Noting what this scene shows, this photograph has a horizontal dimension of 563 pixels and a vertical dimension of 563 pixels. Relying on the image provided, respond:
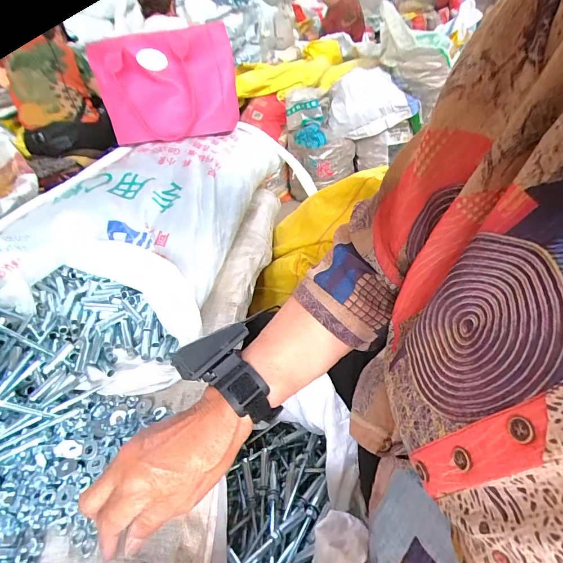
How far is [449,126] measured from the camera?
220 millimetres

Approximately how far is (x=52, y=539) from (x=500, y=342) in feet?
1.323

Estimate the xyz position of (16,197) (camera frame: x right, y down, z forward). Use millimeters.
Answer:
(-539, -170, 709)

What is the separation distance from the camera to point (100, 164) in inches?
27.73

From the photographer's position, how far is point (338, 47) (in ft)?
6.642

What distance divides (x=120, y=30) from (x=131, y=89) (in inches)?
72.14

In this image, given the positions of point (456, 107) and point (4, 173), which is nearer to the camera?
point (456, 107)

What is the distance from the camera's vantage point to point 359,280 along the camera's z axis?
0.334 metres

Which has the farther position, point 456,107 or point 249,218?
point 249,218

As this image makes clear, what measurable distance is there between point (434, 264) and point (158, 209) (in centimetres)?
46.4

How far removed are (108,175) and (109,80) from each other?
0.184 m

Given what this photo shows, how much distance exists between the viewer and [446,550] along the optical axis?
0.894 feet

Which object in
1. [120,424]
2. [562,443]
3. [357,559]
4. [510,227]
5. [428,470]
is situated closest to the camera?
[562,443]

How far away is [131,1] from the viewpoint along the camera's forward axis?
1.760 metres

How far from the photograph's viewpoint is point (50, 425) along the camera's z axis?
38.0cm

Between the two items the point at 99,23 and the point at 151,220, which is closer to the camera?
the point at 151,220

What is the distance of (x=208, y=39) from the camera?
608 mm

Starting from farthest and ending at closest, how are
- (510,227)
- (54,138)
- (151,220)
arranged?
(54,138) → (151,220) → (510,227)

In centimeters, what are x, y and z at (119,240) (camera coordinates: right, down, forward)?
(-23.2, -5.8, 50.0)

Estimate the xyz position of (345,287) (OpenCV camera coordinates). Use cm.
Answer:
(5.9, 0.5, 32.4)

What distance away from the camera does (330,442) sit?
438 mm

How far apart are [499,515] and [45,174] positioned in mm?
2002

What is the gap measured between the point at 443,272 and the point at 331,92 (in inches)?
63.76
